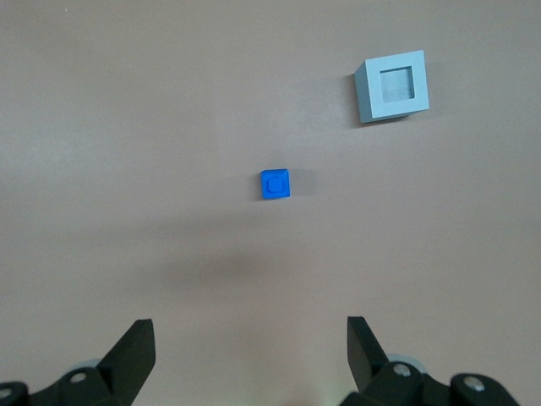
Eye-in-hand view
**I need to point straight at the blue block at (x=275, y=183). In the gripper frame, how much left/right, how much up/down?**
1.0 cm right, 3.7 cm up

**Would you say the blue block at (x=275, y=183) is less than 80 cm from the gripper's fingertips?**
yes

